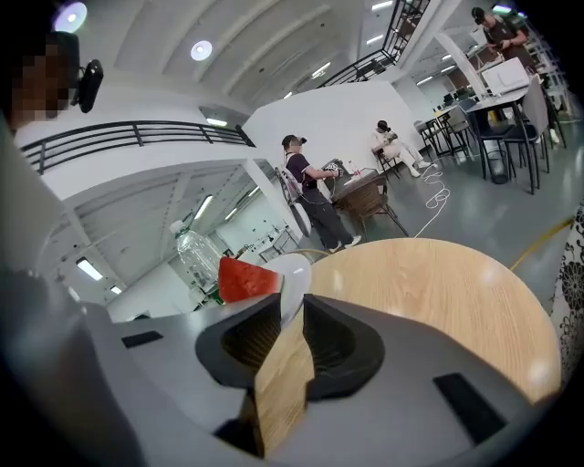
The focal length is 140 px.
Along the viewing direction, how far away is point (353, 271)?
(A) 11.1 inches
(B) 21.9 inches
(A) 11.1 inches
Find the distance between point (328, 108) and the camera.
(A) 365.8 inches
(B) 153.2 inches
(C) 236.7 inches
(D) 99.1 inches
(D) 99.1 inches
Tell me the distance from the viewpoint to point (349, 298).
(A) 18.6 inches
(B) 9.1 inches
(B) 9.1 inches
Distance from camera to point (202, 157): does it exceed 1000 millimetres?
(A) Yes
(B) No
(A) Yes
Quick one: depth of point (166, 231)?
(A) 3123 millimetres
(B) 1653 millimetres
(A) 3123 millimetres
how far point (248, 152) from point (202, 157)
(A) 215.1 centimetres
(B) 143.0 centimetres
(B) 143.0 centimetres
